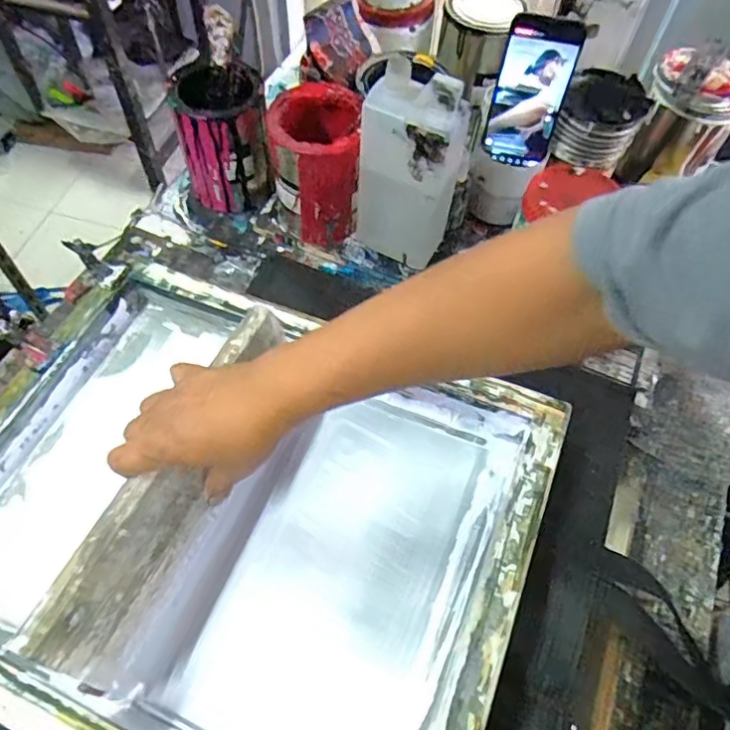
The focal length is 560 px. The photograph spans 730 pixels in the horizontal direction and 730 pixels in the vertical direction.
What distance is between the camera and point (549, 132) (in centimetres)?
64.1

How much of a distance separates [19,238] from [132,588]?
1.802 metres

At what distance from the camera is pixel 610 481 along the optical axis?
22.03 inches

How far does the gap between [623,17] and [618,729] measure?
740 millimetres

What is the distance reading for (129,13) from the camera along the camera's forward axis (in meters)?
1.591

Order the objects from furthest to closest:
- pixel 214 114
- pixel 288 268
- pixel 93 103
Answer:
pixel 93 103, pixel 288 268, pixel 214 114

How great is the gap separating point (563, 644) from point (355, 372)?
322mm

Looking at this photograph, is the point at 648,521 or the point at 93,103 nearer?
the point at 648,521

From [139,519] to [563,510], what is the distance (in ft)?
1.200

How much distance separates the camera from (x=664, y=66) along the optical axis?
670 millimetres

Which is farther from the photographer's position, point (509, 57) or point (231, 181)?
point (231, 181)

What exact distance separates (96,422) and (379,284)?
0.346 metres

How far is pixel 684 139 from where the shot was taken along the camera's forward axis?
679mm

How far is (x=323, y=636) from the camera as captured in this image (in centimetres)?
46.6

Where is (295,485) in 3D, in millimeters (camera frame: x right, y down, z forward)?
(-65, 114, 524)

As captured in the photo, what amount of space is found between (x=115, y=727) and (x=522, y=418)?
0.407 meters

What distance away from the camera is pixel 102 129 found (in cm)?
170.7

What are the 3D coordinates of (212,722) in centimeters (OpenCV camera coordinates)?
(-11.8, 27.7, 43.0)

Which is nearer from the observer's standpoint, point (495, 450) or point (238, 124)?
point (495, 450)

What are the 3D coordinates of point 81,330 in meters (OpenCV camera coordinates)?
(-0.296, -0.036, 0.579)

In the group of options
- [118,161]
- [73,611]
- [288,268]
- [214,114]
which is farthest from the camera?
[118,161]

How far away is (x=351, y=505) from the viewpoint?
20.30 inches

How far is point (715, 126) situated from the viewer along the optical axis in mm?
651
